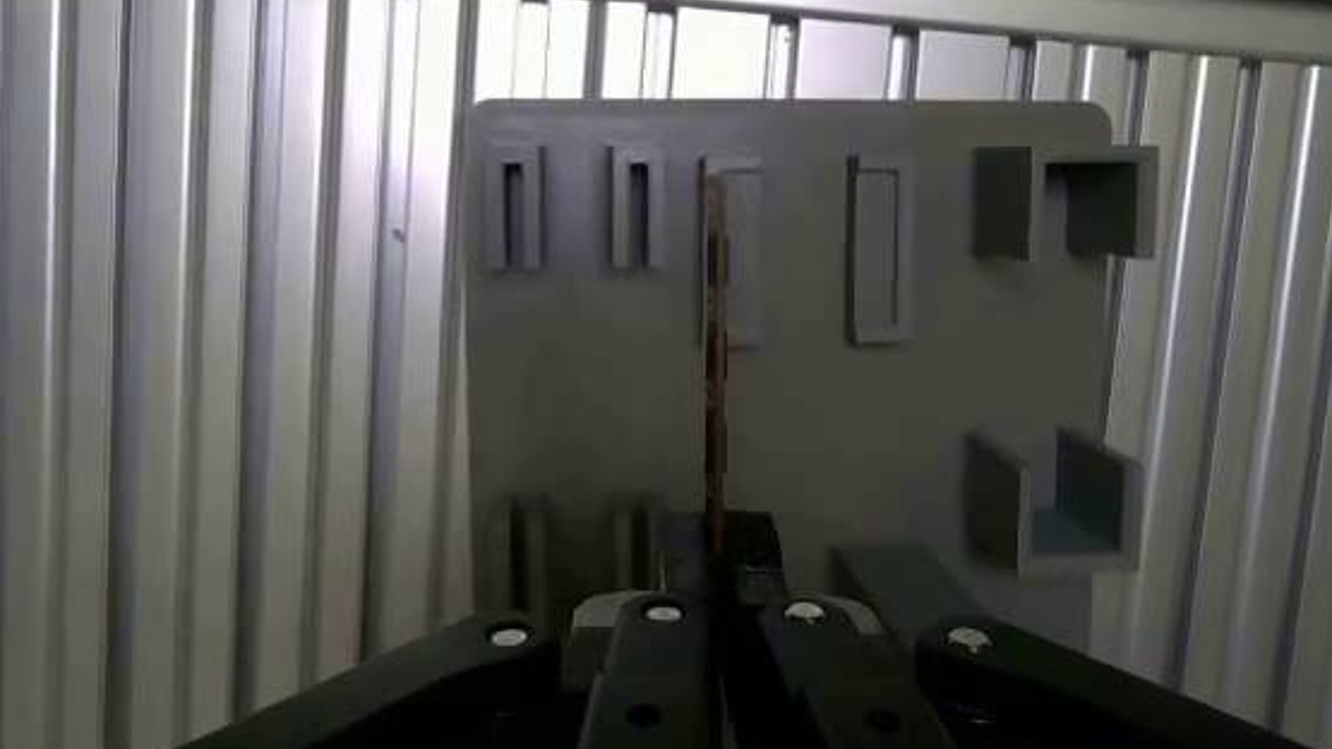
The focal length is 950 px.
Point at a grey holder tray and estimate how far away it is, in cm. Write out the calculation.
Location: (922, 243)
Edges: (469, 353), (1102, 374)
Span in the image = sqrt((1102 - 469)^2 + (374 - 353)^2) = 633 px
Real span ≈ 20.6 cm
Depth = focal length * real span / span in the image = 950 * 20.6 / 633 = 30.9 cm
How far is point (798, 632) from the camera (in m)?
0.11
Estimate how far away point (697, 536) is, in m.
0.15
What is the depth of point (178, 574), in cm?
30.0
